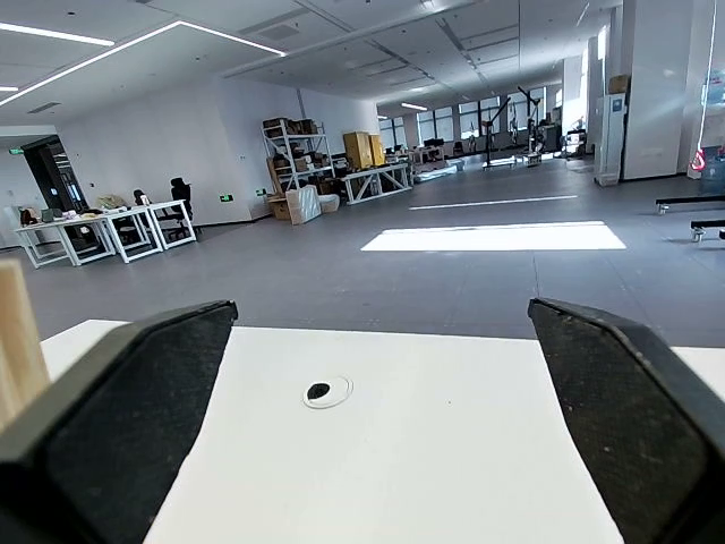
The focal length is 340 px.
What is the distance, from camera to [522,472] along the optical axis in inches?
10.73

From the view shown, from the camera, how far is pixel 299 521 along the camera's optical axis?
0.865 ft

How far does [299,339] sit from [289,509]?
0.28 metres

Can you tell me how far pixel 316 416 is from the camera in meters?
0.37

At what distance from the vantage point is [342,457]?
31.4 cm

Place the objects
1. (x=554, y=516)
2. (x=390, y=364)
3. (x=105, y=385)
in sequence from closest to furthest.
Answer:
1. (x=105, y=385)
2. (x=554, y=516)
3. (x=390, y=364)

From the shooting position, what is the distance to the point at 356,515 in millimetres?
262

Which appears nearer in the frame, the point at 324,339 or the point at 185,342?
the point at 185,342

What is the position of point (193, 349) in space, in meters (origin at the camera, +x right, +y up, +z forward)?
(-0.042, -0.014, 0.079)

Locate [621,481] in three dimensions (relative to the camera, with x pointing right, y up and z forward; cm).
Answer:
(4.6, -3.6, 6.4)

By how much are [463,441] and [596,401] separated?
0.873 ft

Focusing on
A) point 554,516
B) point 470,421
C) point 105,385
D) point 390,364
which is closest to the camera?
point 105,385

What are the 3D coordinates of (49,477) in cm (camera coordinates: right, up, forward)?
(-4.5, -2.6, 4.6)

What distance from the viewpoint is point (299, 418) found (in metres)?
0.37

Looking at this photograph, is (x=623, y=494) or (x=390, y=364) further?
(x=390, y=364)

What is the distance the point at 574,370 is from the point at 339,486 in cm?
26.5

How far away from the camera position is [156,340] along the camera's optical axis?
0.07m

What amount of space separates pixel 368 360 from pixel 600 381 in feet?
1.28

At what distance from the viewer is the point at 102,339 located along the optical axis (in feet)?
0.22

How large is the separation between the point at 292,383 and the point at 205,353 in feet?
1.20

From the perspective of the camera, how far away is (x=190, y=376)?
0.255 feet
